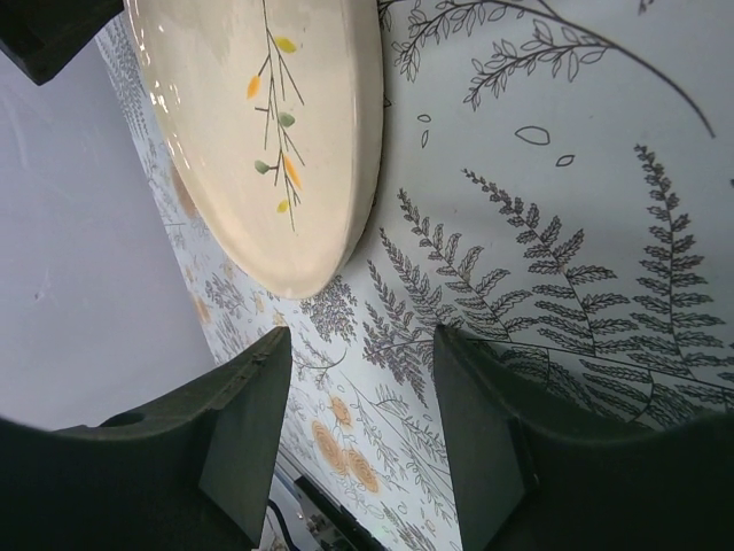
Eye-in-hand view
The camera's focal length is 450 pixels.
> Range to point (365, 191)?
14.5 centimeters.
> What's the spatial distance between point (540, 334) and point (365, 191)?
6.8 centimeters.
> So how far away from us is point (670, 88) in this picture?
7.6 centimeters.
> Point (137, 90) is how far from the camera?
34.8 centimeters.
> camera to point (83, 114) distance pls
42.4 centimeters.
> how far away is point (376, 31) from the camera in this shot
12.2 centimeters.
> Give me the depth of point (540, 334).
11.8 centimeters.
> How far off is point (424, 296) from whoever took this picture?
15.2 centimeters.
